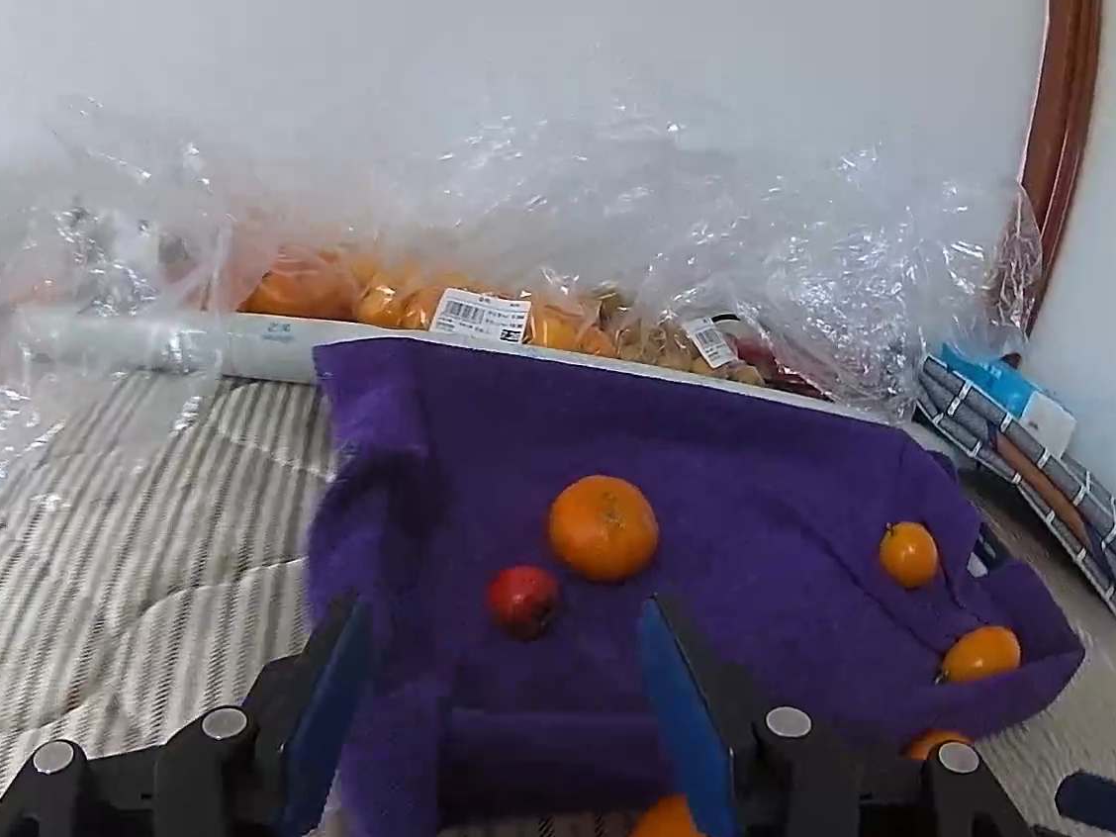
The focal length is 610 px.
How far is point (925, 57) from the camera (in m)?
0.403
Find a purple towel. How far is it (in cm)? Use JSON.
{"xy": [776, 502], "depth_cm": 29.5}
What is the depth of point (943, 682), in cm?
19.8
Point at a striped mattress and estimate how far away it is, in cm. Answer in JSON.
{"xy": [111, 595], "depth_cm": 17.6}
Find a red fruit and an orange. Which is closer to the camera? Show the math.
Red fruit: pixel (523, 595), depth ≈ 19.1 cm
Orange: pixel (601, 519), depth ≈ 21.6 cm
Compare the depths: 19.1 < 21.6
Closer: red fruit
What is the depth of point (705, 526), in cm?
27.0
